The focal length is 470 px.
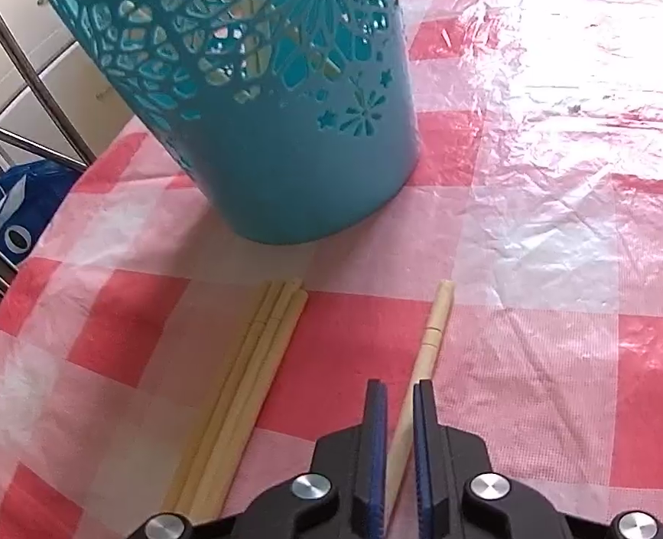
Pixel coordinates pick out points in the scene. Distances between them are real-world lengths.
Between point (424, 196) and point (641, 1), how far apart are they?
8.72 inches

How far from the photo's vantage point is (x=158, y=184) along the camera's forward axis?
0.25m

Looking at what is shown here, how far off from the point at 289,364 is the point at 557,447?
88 mm

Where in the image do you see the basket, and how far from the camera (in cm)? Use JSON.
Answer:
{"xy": [248, 29], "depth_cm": 11.5}

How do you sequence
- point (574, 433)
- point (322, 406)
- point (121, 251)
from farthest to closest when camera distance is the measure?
point (121, 251) → point (322, 406) → point (574, 433)

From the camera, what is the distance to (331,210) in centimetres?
17.4

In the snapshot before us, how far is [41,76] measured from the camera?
3.135ft

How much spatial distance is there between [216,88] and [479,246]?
0.10 metres

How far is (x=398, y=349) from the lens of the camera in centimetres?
14.3

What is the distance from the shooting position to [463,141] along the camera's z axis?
19.2 cm

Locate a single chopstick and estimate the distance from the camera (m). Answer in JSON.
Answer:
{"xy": [430, 339], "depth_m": 0.138}

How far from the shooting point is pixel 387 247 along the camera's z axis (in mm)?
170

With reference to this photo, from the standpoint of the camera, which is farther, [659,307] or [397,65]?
[397,65]

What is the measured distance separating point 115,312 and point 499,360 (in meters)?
0.17

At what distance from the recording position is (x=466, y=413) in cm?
12.2

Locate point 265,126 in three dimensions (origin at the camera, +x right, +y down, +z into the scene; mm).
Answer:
(-21, -44, 141)

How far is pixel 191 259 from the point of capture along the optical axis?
203mm

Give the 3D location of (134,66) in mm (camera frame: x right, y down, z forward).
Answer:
(-61, -60, 123)

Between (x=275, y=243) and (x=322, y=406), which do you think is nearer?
(x=322, y=406)
